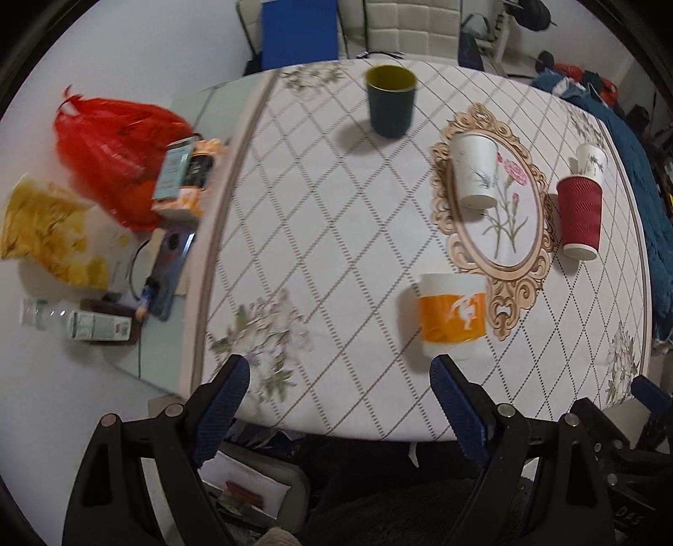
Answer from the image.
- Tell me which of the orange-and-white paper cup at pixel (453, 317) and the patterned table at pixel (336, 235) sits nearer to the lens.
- The orange-and-white paper cup.
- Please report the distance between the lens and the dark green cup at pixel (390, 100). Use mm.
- 268mm.
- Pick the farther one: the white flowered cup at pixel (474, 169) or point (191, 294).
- Point (191, 294).
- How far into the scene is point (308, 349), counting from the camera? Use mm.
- 319mm.
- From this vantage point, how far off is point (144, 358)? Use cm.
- 35.9cm.
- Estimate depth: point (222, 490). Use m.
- 0.552m.
